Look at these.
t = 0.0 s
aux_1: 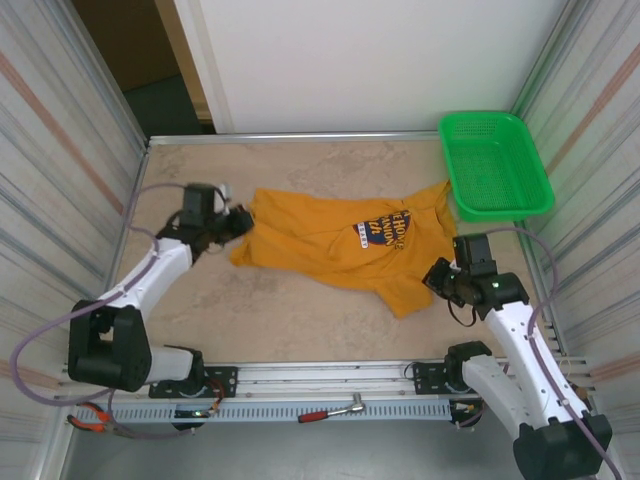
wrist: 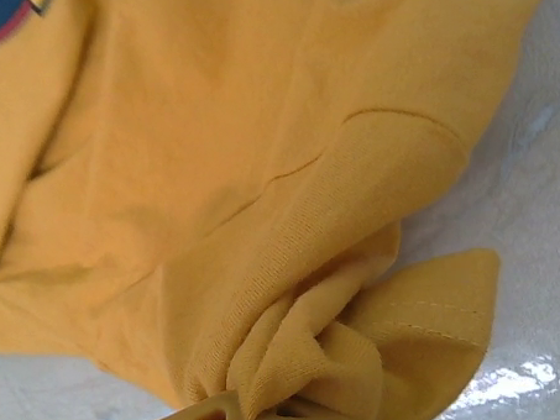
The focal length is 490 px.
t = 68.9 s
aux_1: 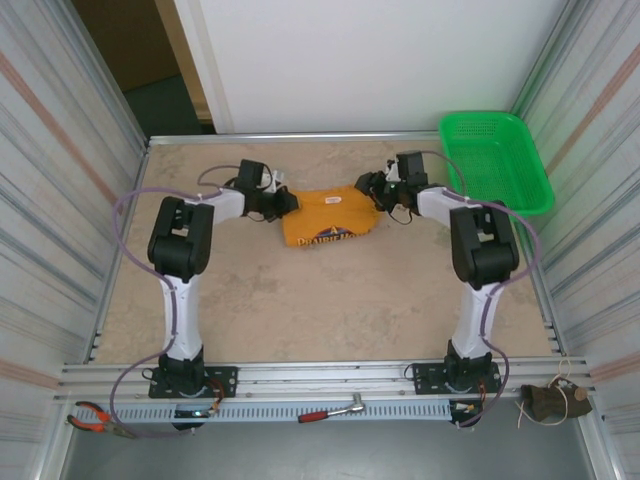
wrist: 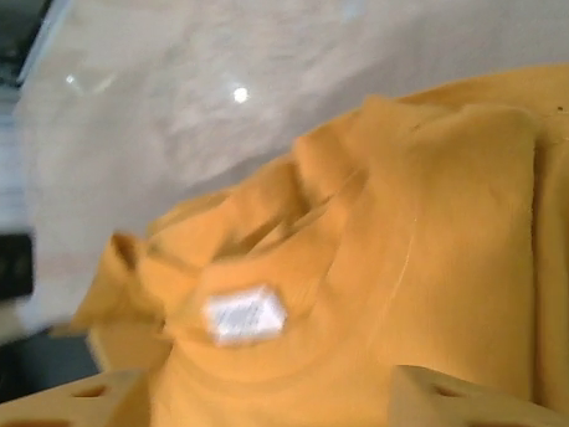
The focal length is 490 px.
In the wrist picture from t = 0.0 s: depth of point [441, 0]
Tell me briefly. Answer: Its depth is about 5.2 inches.
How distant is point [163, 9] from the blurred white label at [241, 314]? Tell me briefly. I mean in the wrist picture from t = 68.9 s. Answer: About 7.9 inches.
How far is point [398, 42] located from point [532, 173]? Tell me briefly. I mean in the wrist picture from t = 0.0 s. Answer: Roughly 2.4 inches.
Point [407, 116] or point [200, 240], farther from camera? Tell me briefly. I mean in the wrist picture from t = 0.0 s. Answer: Point [200, 240] is the farther one.
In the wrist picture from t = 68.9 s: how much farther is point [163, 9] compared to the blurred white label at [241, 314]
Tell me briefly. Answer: 4.3 inches farther.
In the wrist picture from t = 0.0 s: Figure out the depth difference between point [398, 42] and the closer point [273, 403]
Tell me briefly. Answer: It's 2.1 inches deeper.
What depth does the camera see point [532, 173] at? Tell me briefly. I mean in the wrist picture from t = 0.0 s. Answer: I'd say 6.0 inches.
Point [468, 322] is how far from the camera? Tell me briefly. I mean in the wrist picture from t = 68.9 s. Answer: Around 4.2 inches.
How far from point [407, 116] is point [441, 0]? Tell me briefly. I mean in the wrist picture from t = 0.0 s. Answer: That's roughly 1.5 inches.
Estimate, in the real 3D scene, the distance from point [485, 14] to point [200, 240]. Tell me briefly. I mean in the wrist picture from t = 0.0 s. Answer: roughly 4.5 inches
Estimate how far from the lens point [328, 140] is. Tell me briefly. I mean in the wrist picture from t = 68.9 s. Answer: That's 6.2 inches.
